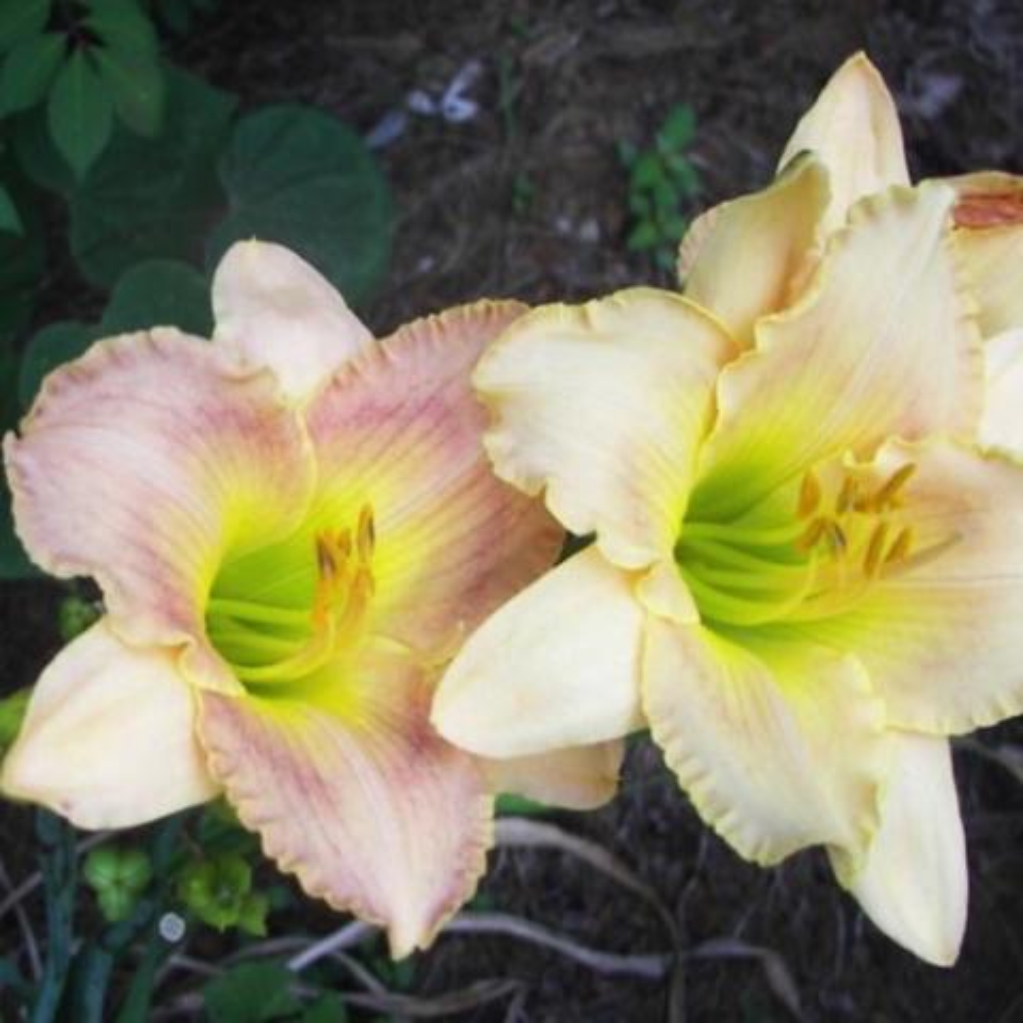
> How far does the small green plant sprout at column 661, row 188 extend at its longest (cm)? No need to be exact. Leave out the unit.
5
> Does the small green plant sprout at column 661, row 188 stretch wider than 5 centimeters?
No
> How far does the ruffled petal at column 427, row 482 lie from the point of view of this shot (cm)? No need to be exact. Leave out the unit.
47
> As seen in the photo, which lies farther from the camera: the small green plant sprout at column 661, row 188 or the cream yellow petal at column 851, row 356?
small green plant sprout
